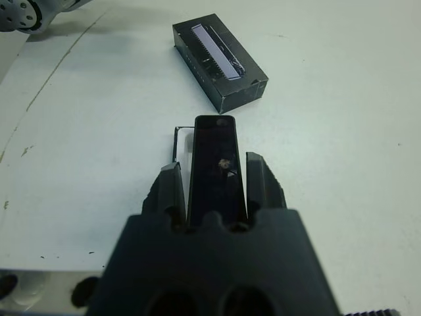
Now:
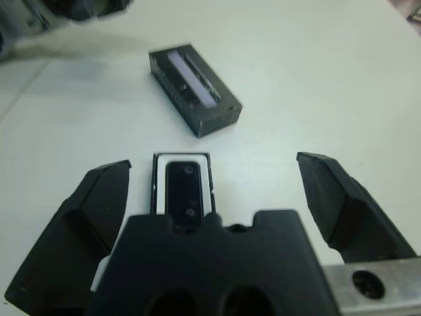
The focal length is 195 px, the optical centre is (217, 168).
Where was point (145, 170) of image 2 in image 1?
[167, 144]
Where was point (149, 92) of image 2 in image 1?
[173, 66]
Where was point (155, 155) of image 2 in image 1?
[176, 128]
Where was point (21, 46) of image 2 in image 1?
[56, 21]
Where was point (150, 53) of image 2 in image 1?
[173, 25]
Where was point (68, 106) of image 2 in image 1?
[97, 81]
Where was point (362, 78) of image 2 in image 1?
[409, 50]
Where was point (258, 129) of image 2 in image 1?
[284, 105]
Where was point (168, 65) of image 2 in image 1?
[191, 37]
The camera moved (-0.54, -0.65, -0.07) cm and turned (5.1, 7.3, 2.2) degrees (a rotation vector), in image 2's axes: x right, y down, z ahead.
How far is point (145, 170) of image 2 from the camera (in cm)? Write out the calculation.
Match in image 1: (167, 144)
Lens distortion: small
Without the rotation = (167, 144) rotated by (-5.1, -7.3, -2.2) degrees = (139, 163)
Shift in y = 163 - 170 = -7 px, too small to triangulate
Estimated depth ≈ 18.7 cm
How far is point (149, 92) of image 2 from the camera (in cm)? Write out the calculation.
Match in image 1: (173, 66)
Lens distortion: small
Without the rotation = (173, 66) rotated by (-5.1, -7.3, -2.2) degrees = (145, 86)
Shift in y = 86 - 92 = -6 px, too small to triangulate
Estimated depth ≈ 23.1 cm
